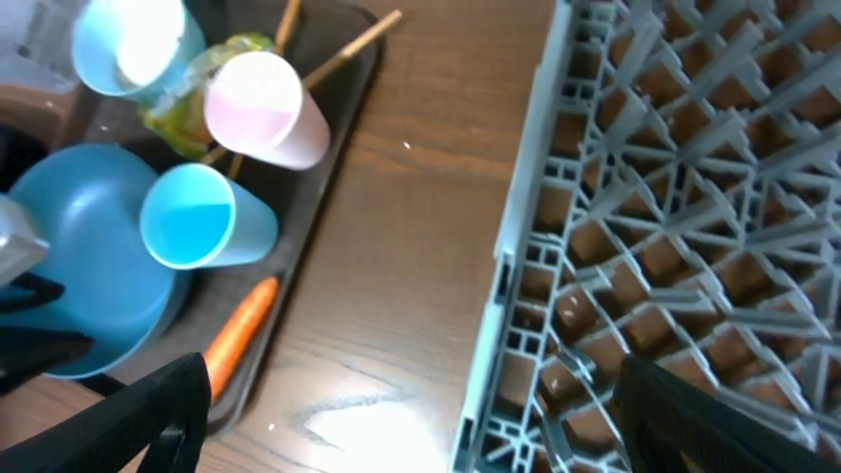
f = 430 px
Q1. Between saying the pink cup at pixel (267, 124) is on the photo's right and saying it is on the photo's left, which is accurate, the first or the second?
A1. The second.

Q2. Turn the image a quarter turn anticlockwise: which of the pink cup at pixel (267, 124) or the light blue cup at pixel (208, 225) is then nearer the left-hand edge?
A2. The pink cup.

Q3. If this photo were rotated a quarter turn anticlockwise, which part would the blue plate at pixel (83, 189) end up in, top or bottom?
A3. Bottom.

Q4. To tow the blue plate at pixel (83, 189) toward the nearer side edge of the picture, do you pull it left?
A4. Yes.

